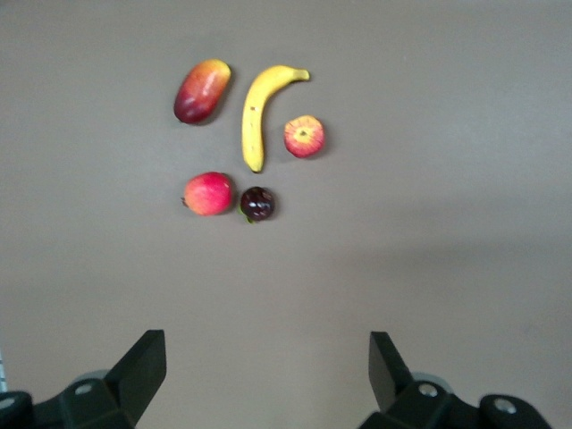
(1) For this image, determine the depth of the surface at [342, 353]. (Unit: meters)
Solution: 0.656 m
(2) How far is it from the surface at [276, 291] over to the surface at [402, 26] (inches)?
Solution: 20.2 in
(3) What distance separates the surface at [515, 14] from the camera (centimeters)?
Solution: 56.1 cm
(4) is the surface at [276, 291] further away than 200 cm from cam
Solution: No
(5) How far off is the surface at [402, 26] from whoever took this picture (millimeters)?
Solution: 577 mm
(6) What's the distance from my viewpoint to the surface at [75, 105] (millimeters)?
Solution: 638 mm
